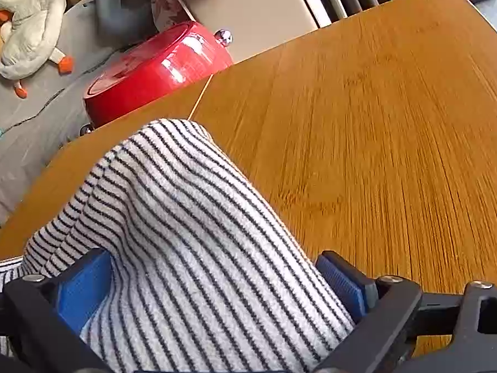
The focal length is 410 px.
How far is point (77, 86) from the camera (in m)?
1.45
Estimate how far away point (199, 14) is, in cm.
82.1
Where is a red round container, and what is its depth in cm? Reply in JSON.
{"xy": [153, 69], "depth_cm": 57.2}
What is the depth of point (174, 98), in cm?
46.3
